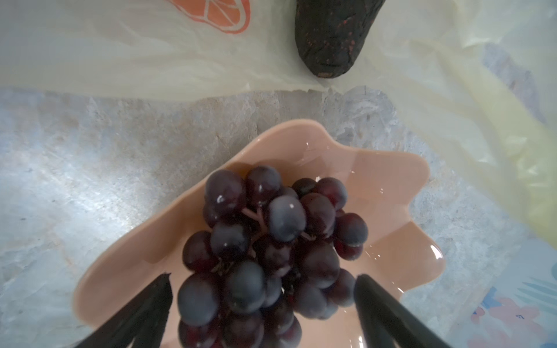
From the dish at column 392, row 186 to point column 308, row 89 it is 96 mm.
The scene depth at point column 389, row 329 is 71 mm.
Point column 278, row 227 is at a depth of 82 mm.
The dish at column 392, row 186 has a depth from the camera of 143 mm.
